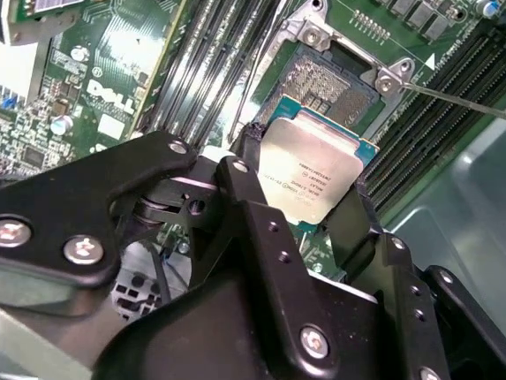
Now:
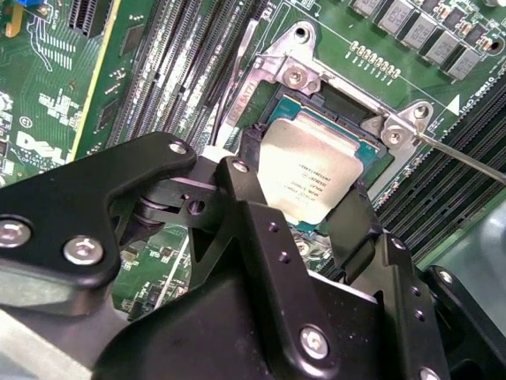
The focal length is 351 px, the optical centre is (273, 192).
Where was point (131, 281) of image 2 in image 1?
hidden
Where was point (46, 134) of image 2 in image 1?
[112, 82]
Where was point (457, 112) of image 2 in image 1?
[433, 67]
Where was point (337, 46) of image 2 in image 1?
[343, 13]
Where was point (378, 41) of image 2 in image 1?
[374, 10]
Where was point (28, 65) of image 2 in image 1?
[106, 25]
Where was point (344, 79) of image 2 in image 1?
[348, 40]
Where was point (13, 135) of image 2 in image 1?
[85, 83]
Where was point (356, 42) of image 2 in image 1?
[357, 11]
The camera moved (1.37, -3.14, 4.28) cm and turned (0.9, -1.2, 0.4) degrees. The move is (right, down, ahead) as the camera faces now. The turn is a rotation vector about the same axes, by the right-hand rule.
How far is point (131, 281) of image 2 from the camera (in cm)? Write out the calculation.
Same point in image 1: hidden, so can't triangulate
Estimated depth ≈ 20.0 cm
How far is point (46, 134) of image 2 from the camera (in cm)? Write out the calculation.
Same point in image 1: (112, 82)
Lens distortion: small
With the camera's turn undone = (112, 82) rotated by (-0.9, 1.2, -0.4) degrees = (121, 90)
Shift in x = 121 − 46 = 75 px
Pixels from centre = 121 − 273 = -152 px
Depth = (focal length × move right − pixels from centre × move ahead) ÷ shift = (351 × 1.37 − (-152) × 4.28) ÷ 75 = (480.87 − (-650.56)) ÷ 75 = 1131.43 ÷ 75 = 15.1 cm
